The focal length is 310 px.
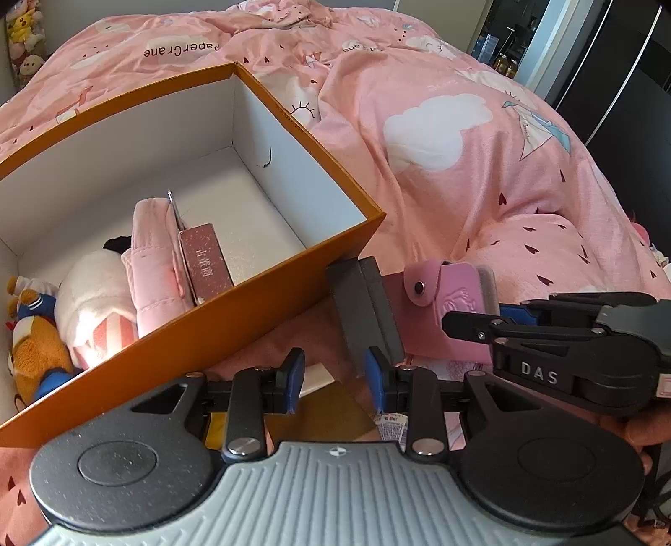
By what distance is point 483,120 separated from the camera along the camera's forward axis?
0.945 ft

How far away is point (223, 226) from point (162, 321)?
0.519ft

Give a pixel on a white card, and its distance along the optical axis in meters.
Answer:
(318,376), 0.220 meters

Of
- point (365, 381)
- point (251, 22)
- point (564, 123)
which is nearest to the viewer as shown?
point (365, 381)

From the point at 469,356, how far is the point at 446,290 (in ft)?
0.159

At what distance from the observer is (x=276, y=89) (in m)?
0.413

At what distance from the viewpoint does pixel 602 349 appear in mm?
101

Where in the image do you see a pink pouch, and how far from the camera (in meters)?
(150, 261), 0.167 meters

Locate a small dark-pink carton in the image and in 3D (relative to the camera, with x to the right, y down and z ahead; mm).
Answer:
[206,261], at (-80, -13, 179)

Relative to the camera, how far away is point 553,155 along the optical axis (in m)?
0.286

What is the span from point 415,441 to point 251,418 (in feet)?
0.135

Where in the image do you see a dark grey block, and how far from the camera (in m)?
[364, 310], 0.195 m

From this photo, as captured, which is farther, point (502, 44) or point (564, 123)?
point (502, 44)

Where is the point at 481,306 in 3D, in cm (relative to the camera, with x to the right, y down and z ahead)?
(9.3, 1.6, 18.8)

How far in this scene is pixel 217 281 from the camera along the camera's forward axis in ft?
0.574

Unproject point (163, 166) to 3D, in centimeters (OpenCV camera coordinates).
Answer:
(-19.1, -12.8, 28.8)

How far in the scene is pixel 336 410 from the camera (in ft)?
0.687

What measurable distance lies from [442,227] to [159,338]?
0.296 m

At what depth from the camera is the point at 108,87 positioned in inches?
14.95

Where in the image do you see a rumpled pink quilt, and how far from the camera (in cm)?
(461, 167), 30.5 cm

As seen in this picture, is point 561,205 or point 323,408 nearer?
point 323,408

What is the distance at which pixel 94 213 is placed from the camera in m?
0.253

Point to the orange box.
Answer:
(252, 318)
